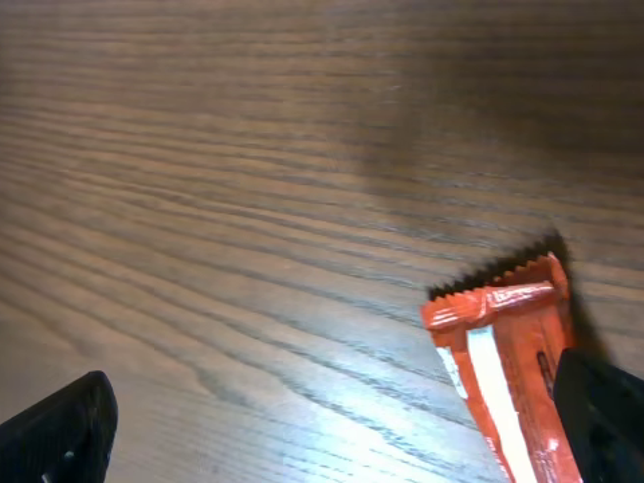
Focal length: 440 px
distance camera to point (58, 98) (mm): 229
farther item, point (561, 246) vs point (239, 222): point (239, 222)
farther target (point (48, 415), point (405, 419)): point (405, 419)
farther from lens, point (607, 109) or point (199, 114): point (199, 114)
